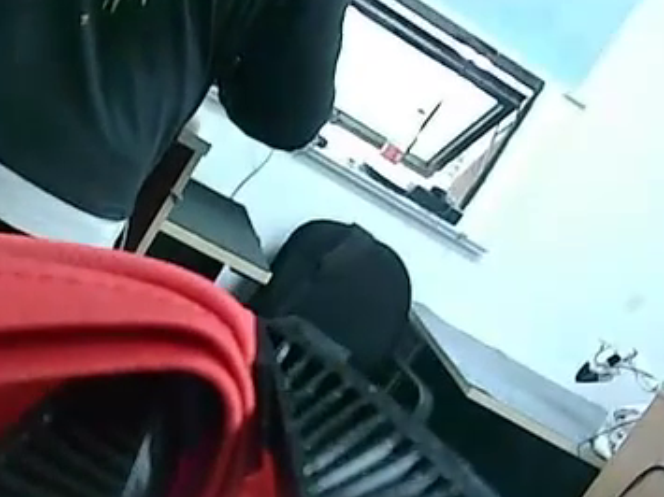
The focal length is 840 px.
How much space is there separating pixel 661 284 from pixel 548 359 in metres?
0.434

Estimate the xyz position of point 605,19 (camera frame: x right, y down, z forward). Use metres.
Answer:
(0.808, -0.682, 2.544)

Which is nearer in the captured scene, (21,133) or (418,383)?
(21,133)

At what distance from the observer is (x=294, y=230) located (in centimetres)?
259.4

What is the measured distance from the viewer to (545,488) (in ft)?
8.130

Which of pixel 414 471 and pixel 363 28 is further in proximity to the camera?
pixel 363 28

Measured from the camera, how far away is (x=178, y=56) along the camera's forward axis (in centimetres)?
85.1

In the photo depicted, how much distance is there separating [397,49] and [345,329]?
0.857 m

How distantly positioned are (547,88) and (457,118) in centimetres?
27.8

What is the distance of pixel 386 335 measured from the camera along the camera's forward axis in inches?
93.52

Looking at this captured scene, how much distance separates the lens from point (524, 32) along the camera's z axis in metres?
2.522

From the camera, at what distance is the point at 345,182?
260.5 centimetres

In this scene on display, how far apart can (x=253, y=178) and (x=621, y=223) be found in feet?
3.885

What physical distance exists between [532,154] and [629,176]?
0.325m

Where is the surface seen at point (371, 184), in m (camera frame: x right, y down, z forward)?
(0.121, -0.200, 2.615)

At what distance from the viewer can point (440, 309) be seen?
274.5 centimetres

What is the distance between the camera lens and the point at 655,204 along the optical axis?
275.4 centimetres

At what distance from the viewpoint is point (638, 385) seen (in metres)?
2.825

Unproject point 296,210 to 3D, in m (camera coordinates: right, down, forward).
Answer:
(-0.110, -0.119, 2.606)

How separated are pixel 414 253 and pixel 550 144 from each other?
53.7 cm

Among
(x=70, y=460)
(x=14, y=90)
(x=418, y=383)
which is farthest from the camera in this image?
(x=418, y=383)

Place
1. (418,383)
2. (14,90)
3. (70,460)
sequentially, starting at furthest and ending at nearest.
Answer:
(418,383) > (14,90) > (70,460)
